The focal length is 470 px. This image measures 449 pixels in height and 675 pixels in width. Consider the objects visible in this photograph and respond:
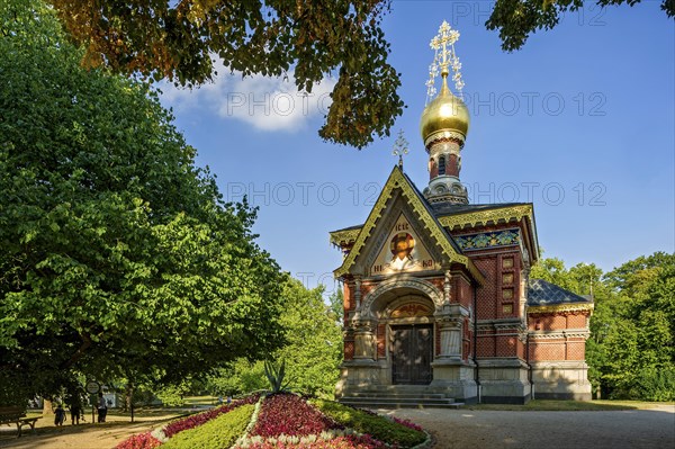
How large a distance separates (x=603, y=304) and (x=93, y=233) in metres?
48.1

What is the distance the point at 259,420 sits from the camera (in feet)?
31.9

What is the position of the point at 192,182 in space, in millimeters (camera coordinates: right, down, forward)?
(-5333, -1535, 17281)

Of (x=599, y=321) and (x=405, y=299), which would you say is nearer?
(x=405, y=299)

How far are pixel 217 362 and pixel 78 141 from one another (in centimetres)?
1027

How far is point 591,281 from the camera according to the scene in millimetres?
49219

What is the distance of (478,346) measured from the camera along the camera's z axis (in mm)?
24062

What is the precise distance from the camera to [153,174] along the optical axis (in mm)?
15289

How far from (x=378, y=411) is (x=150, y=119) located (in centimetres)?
1341

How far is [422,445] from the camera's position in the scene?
30.8 ft

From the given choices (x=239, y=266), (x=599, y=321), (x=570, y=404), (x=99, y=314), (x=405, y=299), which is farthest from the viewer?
(x=599, y=321)

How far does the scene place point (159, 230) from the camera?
1339 centimetres

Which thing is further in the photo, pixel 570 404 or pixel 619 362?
pixel 619 362

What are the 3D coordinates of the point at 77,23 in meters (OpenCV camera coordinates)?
(-3.59, -2.78, 6.46)

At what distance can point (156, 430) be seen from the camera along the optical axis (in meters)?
10.8

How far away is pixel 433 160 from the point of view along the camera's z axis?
113ft

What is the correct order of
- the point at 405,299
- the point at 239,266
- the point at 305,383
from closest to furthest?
the point at 239,266
the point at 405,299
the point at 305,383

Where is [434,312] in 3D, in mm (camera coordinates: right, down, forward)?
(4505, 4062, 21688)

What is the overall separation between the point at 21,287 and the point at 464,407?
16.0 meters

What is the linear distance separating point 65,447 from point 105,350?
6041 millimetres

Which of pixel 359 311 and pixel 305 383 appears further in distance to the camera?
pixel 305 383

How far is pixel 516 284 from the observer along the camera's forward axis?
23672 mm

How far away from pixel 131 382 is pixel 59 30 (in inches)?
521
